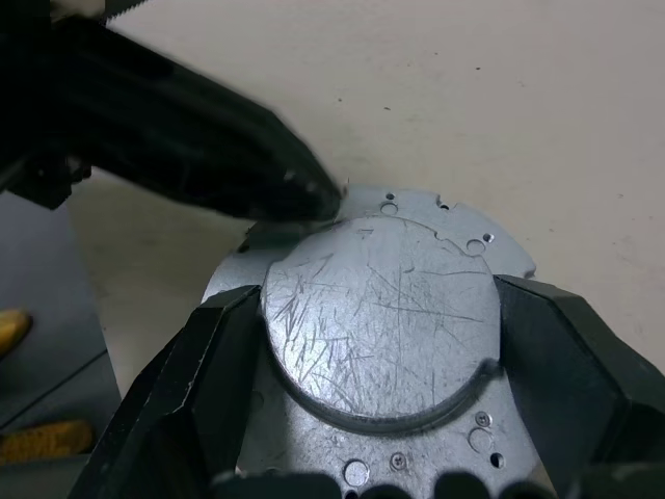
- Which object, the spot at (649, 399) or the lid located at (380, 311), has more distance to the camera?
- The lid located at (380, 311).
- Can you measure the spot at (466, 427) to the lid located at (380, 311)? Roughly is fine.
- Approximately 29 mm.
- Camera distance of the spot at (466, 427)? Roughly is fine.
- Approximately 82 mm.
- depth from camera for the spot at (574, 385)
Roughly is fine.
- Approximately 67 mm.
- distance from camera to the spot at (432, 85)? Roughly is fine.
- Approximately 204 mm.
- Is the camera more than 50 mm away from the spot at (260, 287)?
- Yes.
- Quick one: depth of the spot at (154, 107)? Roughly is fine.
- Approximately 87 mm.
